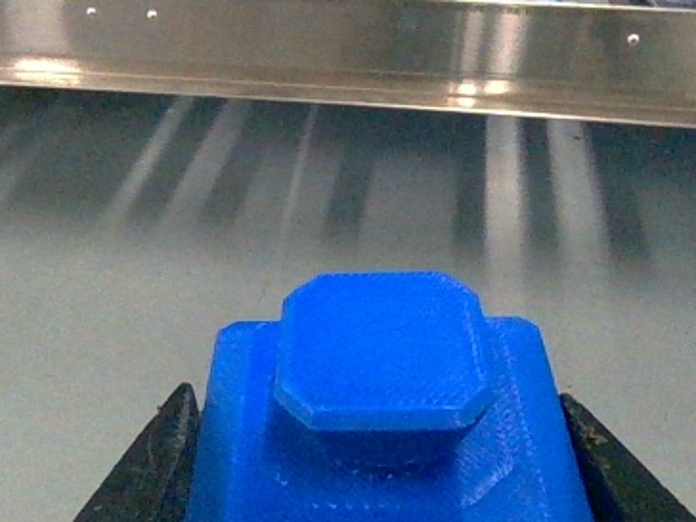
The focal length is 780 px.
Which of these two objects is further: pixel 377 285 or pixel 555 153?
pixel 555 153

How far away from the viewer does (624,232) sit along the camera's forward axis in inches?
38.91

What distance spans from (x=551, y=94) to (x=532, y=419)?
2.050 ft

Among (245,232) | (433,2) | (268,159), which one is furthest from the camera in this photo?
(268,159)

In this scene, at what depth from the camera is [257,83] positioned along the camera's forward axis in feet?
2.258

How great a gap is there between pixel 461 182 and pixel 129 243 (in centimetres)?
45.7

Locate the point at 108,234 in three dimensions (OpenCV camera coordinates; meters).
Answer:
(-0.313, -0.035, 0.985)

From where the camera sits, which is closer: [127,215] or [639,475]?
[639,475]

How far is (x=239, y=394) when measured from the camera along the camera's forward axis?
83 millimetres

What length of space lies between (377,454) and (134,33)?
0.676m

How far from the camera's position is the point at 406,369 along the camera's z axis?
0.237 ft

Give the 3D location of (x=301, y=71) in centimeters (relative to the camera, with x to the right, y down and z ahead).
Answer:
(-4.2, -16.9, 67.6)

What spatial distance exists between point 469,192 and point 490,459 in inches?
39.14

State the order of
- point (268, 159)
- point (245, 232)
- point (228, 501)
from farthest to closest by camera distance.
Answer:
point (268, 159), point (245, 232), point (228, 501)

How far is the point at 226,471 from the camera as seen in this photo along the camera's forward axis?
75mm

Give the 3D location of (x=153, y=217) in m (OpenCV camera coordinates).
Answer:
(-0.259, -0.059, 1.010)

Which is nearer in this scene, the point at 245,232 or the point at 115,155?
the point at 245,232

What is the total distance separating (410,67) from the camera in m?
0.660

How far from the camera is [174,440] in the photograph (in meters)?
0.080

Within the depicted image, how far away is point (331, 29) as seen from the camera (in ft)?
2.124

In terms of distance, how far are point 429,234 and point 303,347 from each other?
3.018 feet

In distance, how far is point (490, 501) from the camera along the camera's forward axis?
7.2cm

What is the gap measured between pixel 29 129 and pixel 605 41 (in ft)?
2.955
